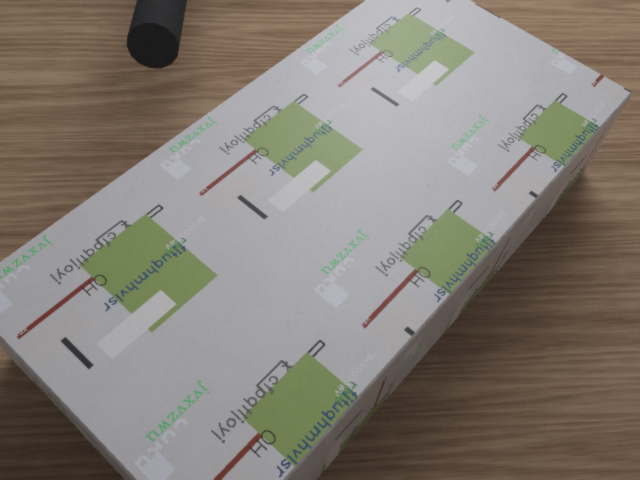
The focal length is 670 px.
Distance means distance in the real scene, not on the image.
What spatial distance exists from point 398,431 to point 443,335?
0.157 ft

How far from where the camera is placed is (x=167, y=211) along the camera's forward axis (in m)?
0.251

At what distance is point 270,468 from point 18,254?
0.383 ft

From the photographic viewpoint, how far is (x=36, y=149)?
0.335 meters

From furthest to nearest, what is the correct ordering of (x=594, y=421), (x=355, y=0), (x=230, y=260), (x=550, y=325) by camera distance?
(x=355, y=0) → (x=550, y=325) → (x=594, y=421) → (x=230, y=260)

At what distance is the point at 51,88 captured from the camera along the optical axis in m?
0.358

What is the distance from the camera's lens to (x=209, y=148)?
0.269 meters

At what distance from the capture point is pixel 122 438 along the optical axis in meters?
0.205

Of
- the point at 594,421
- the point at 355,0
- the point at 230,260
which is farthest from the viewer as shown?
the point at 355,0

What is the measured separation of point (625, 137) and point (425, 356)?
0.176 m

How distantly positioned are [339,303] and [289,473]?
0.060 metres

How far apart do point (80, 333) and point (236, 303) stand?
0.052m

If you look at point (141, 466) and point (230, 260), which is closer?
point (141, 466)

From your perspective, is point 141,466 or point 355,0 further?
point 355,0

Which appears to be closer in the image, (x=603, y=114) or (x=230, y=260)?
(x=230, y=260)

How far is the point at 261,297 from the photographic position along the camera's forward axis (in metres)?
0.234

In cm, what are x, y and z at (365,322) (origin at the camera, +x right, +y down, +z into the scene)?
(1.6, 2.8, 23.1)

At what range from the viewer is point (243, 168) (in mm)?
264

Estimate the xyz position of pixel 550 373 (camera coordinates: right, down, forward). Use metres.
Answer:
(0.098, 0.057, 0.286)

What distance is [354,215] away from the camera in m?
0.255

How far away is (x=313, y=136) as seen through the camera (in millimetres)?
275

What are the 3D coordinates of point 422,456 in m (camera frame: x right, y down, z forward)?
(0.040, 0.085, 0.264)

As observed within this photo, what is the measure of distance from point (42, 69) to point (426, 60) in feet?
0.682
